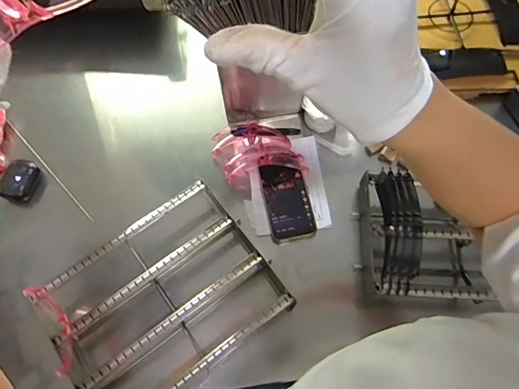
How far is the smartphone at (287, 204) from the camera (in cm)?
68.3
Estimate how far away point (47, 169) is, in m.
0.73
